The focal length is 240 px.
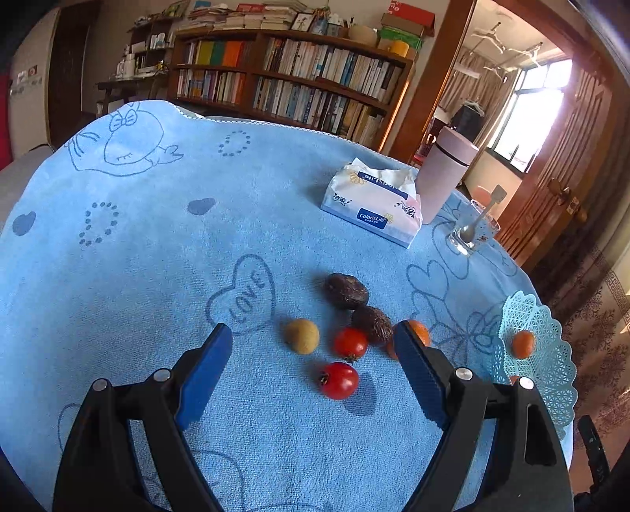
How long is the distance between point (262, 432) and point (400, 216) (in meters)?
0.263

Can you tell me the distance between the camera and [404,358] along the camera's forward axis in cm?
9.8

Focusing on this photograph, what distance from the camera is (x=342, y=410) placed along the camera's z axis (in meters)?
0.154

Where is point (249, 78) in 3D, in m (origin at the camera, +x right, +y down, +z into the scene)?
(-0.362, -1.041, 1.076)

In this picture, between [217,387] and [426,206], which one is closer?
[217,387]

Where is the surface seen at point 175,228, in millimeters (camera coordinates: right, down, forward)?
(-139, -31, 216)

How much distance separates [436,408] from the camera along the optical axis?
62 millimetres

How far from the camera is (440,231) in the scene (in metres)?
0.367

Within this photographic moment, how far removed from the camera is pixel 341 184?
284 mm

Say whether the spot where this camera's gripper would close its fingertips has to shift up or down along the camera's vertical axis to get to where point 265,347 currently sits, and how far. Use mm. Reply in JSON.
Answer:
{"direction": "down", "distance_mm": 32}

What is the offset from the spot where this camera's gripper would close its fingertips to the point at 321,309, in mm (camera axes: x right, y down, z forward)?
(8, 9, 79)

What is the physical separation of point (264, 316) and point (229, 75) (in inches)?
62.31

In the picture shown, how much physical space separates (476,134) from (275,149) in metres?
4.600

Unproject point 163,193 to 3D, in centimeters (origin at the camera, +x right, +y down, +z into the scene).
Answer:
(-17.8, -7.9, 24.3)

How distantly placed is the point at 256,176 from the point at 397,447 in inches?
13.57

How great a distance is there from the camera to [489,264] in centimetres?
35.0

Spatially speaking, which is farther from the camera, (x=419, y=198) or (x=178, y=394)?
(x=419, y=198)

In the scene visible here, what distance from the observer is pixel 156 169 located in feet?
0.887

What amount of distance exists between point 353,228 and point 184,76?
6.085 ft

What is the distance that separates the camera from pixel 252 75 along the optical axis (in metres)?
1.063

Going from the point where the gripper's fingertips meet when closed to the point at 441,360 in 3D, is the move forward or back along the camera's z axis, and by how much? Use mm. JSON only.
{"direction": "back", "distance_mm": 53}

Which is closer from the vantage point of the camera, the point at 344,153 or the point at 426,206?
the point at 426,206

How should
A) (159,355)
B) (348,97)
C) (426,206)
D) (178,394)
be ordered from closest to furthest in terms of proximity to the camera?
(178,394), (159,355), (426,206), (348,97)

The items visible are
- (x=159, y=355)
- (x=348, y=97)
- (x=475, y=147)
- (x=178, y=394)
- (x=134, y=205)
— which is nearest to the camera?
(x=178, y=394)

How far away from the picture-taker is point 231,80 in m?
1.137

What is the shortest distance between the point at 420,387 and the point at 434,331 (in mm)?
173

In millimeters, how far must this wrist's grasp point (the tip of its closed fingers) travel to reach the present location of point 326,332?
72
